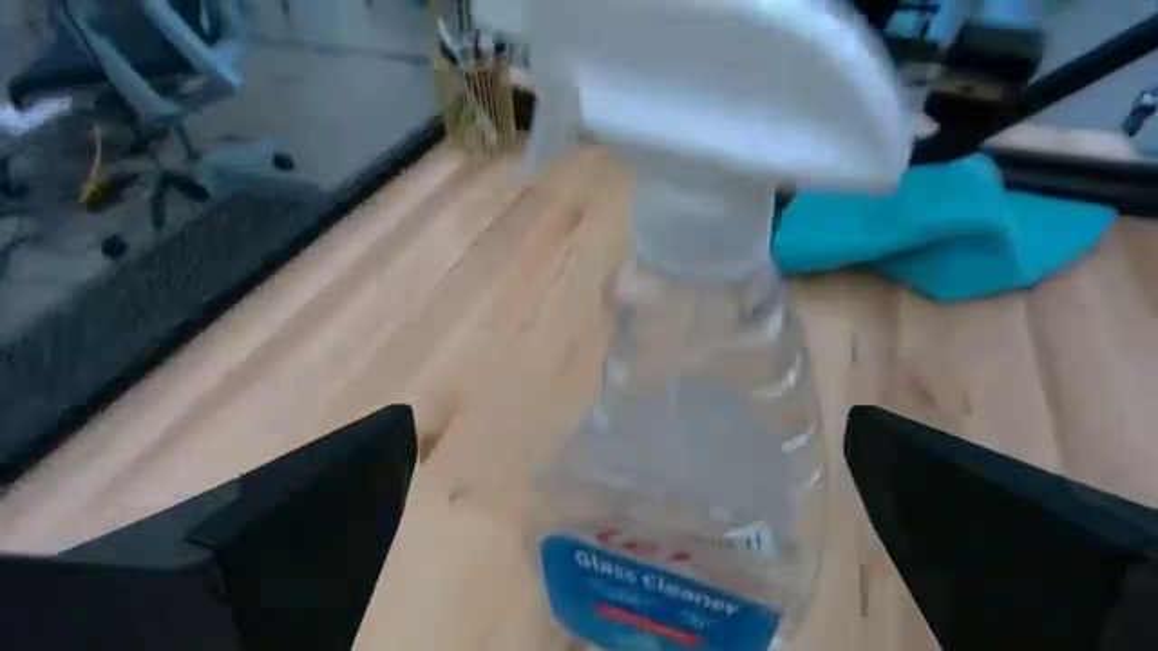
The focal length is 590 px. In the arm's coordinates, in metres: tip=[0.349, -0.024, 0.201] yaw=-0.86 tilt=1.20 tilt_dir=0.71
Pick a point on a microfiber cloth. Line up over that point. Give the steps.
Microfiber cloth: at (959, 237)
Spot straight below the gripper: below the picture
Error right in the picture ≈ 0.273 m
Error up in the picture ≈ 0.309 m
Picture right, in the arm's axes = (cos(yaw), sin(yaw)) = (cos(-0.86), sin(-0.86)) = (0.652, -0.758)
Picture up, in the arm's axes = (-sin(yaw), cos(yaw)) = (0.758, 0.652)
Move = error right × picture right + error up × picture up = 0.273 × (0.652, -0.758) + 0.309 × (0.758, 0.652) = (0.412, -0.005) m
Goal = tip + move = (0.349, -0.024) + (0.412, -0.005) = (0.761, -0.029) m
Distance to move = √(0.412² + (-0.005)²) = 0.412 m
Lined up before moving (within 0.02 m)? 0.412 ≥ 0.02, so no
